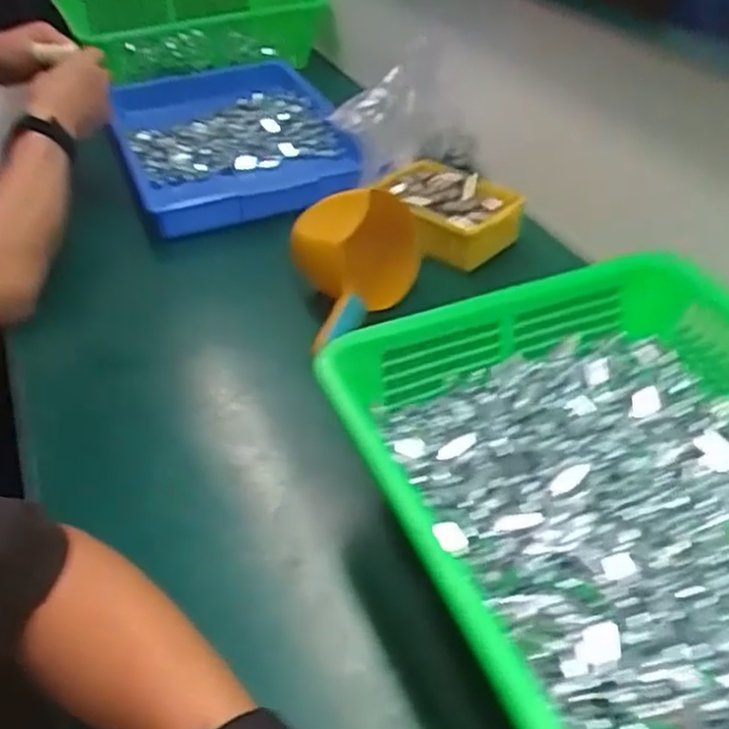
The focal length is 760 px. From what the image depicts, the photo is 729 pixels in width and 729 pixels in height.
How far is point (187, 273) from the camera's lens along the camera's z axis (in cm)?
76.3

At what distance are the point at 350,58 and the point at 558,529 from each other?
41.26 inches

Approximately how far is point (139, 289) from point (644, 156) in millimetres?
670

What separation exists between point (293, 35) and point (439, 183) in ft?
2.026

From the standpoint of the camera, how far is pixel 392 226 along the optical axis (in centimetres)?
73.4

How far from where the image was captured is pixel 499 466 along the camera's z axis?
505 millimetres

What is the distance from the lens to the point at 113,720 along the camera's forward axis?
0.344 meters

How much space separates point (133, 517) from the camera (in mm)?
571

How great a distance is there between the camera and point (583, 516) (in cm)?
45.4

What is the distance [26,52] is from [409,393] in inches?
25.56

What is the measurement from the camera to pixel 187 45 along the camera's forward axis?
1.174m

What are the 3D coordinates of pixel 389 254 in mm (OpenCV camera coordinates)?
(25, -108, 745)

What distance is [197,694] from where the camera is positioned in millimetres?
349

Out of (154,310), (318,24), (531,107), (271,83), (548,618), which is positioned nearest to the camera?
(548,618)

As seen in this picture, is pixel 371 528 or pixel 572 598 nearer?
pixel 572 598

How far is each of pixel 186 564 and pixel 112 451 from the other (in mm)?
112

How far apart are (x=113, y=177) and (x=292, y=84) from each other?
13.50 inches

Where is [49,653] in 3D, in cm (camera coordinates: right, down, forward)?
(-14.7, 13.5, 35.2)

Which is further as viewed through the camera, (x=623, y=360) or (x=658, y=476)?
(x=623, y=360)

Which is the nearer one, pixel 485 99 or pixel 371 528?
pixel 371 528

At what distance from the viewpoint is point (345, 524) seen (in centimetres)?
54.5

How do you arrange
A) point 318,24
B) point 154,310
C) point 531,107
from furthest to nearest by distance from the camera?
point 318,24 > point 531,107 > point 154,310

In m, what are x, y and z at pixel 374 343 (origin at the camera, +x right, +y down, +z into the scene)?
(0.007, -0.015, 0.525)
